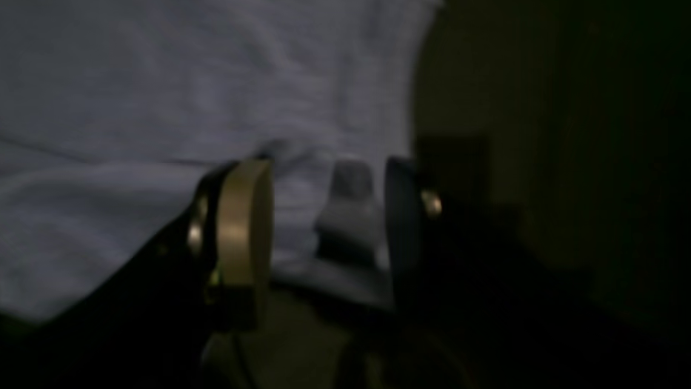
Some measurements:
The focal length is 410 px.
* **the surface at <425, 50> camera distance (millimetres):** 249
* **camera depth of the surface at <152, 190> (millimetres):** 244
* **sensor-to-surface at <540, 117> distance (millimetres):** 248
